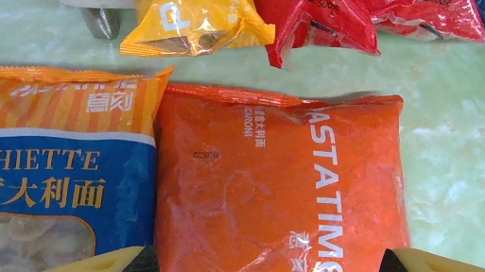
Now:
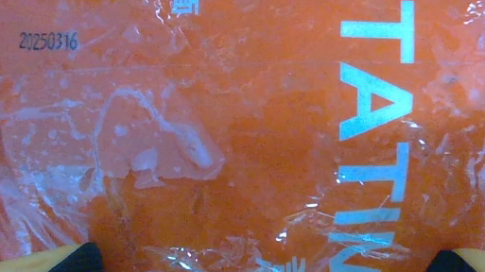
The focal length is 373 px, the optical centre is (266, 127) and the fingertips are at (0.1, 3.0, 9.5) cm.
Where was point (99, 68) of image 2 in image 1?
[227, 163]
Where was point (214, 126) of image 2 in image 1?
[271, 182]
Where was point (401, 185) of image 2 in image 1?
[340, 206]
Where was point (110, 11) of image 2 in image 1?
[231, 145]
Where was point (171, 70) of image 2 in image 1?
[256, 164]
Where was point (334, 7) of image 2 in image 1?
[310, 146]
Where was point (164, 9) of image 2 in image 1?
[253, 145]
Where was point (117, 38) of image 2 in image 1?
[235, 153]
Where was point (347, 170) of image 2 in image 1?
[320, 198]
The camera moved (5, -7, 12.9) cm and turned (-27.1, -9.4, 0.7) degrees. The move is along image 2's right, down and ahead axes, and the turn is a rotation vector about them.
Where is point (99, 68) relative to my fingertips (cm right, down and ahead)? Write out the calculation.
Same point in image 1: (227, 163)
Lens distortion: small
Without the rotation = (227, 163) rotated by (27.1, 9.4, -0.7) degrees = (288, -21)
Disparity in x = 288 - 99 = 189 px
Pixels from centre = 288 - 266 = 22 px
Depth = (focal length · move right - pixels from centre · move ahead) / disparity = (373 · 5 - 22 · 12.9) / 189 = (1865 - 283.8) / 189 = 1581.2 / 189 = 8.4 cm
Right of the camera = (x - centre x) · depth / focal length = (99 - 266) · 8.4 / 373 = -3.8 cm
Down from the camera = (y - centre y) · depth / focal length = (68 - 127) · 8.4 / 373 = -1.3 cm
Offset = (right, down, depth) - fingertips = (-3.8, -1.3, 8.4) - (0.1, 3.0, 9.5) = (-3.9, -4.3, -1.1) cm
Is that point where the fingertips would close? no
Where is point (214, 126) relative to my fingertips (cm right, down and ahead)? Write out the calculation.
Same point in image 1: (271, 182)
Lens distortion: small
Without the rotation = (271, 182) rotated by (27.1, 9.4, -0.7) degrees = (335, -1)
Disparity in y = -1 - 126 = -127 px
Pixels from centre = -1 - 127 = -128 px
Depth = (focal length · move down - pixels from centre · move ahead) / disparity = (373 · (-7) - (-128) · 12.9) / (-127) = (-2611 - (-1651.2)) / (-127) = -959.8 / (-127) = 7.6 cm
Right of the camera = (x - centre x) · depth / focal length = (214 - 266) · 7.6 / 373 = -1.1 cm
Down from the camera = (y - centre y) · depth / focal length = (126 - 127) · 7.6 / 373 = 0.0 cm
Offset = (right, down, depth) - fingertips = (-1.1, 0.0, 7.6) - (0.1, 3.0, 9.5) = (-1.2, -3.0, -1.9) cm
Is that point where the fingertips would close? no
